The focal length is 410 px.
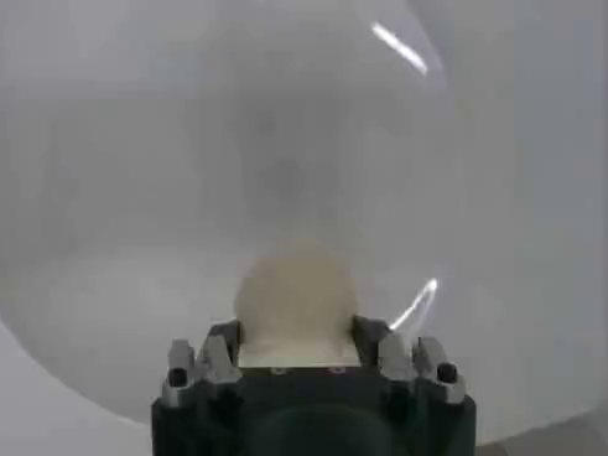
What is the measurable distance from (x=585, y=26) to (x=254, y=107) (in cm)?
29.4

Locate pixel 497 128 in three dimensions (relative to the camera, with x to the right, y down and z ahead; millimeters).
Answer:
(151, -78, 326)

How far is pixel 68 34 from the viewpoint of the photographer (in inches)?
8.70

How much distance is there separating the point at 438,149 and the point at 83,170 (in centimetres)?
24.4

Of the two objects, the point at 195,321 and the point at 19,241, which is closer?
the point at 19,241

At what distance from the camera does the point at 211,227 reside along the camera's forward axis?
25.8 cm

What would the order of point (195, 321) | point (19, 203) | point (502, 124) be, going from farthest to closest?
point (502, 124), point (195, 321), point (19, 203)

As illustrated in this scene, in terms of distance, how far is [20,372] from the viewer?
0.756 feet

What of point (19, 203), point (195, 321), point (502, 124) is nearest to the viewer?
point (19, 203)

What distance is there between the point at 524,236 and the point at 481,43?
15.6 centimetres

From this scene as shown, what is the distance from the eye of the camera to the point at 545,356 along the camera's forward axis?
14.43 inches

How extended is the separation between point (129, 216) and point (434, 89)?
23.0cm

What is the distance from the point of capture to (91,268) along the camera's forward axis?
0.773ft

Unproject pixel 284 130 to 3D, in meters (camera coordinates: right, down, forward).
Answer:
(-0.014, -0.064, 0.269)

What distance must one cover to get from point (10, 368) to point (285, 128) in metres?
0.226

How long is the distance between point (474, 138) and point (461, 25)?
0.277 feet

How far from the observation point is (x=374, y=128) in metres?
0.289

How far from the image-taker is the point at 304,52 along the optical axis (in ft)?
0.879

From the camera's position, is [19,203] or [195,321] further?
[195,321]

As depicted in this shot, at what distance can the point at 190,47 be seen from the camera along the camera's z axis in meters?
0.246

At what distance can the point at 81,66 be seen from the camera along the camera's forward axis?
0.226 meters

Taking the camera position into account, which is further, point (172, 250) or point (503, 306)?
point (503, 306)

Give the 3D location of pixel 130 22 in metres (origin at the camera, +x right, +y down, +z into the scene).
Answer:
(-0.103, -0.121, 0.232)
